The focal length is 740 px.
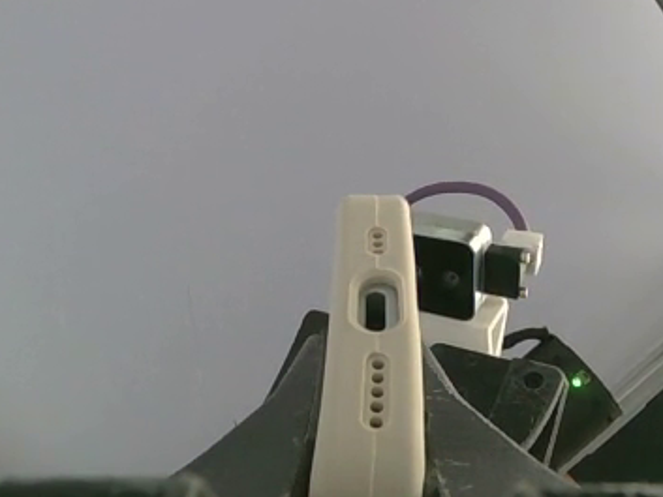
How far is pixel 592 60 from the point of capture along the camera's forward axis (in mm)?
846

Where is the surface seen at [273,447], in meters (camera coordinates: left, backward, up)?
(0.007, -0.088, -0.024)

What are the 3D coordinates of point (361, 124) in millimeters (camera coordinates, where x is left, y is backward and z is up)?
(-35, -834, 140)

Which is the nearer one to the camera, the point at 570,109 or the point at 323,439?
the point at 323,439

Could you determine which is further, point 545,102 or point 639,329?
point 639,329

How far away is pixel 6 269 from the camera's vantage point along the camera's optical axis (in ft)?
2.709

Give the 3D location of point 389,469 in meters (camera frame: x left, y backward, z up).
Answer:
(-0.007, -0.083, -0.025)

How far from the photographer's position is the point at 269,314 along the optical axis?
0.863 meters

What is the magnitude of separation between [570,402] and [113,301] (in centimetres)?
60.1

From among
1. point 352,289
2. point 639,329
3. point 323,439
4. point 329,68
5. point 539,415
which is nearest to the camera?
point 323,439

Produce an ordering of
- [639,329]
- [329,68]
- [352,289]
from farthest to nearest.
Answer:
1. [639,329]
2. [329,68]
3. [352,289]

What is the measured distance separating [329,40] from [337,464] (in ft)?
2.537

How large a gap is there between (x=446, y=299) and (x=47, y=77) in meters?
0.606

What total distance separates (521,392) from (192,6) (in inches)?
24.95

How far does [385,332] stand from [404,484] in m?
0.034

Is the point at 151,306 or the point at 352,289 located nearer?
the point at 352,289

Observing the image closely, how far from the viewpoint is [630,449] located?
1010mm

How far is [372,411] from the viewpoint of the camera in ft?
0.319

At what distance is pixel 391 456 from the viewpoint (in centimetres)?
8.5

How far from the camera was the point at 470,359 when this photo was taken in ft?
1.060

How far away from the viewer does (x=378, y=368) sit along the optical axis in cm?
9.9

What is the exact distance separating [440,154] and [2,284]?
51.1cm

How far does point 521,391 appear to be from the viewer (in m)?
0.296
